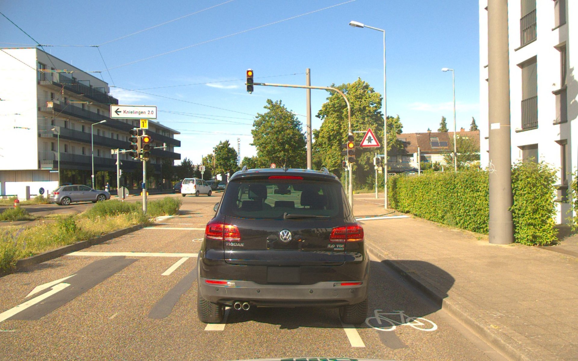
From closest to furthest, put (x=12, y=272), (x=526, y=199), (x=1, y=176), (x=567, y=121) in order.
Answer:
1. (x=12, y=272)
2. (x=526, y=199)
3. (x=567, y=121)
4. (x=1, y=176)

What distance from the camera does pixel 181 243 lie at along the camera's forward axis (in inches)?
471

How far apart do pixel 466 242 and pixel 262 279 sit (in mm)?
7743

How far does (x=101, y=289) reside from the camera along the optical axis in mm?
6902

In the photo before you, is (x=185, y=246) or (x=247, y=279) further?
(x=185, y=246)

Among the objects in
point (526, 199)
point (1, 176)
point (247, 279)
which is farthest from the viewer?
point (1, 176)

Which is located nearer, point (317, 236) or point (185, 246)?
point (317, 236)

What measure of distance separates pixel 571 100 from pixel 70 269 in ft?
46.5

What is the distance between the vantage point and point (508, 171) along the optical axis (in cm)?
1071

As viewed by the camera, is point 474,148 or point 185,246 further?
point 474,148

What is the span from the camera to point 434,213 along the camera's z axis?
16.7m

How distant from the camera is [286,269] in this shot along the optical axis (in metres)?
4.46

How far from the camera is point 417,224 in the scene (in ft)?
52.1

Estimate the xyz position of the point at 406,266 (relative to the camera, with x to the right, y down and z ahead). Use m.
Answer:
(1.94, 1.47, 8.36)

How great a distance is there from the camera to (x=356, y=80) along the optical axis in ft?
168

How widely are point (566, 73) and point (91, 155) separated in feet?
217

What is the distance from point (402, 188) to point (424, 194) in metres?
3.14

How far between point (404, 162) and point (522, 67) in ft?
177

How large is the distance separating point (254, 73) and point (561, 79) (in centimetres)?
1087

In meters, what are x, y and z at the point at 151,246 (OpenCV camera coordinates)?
(-3.33, 1.54, 11.42)

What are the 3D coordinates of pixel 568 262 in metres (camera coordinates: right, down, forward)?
(4.63, 1.36, 8.19)

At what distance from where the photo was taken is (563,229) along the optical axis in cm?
1214

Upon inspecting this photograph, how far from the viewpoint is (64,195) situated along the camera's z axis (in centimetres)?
3581
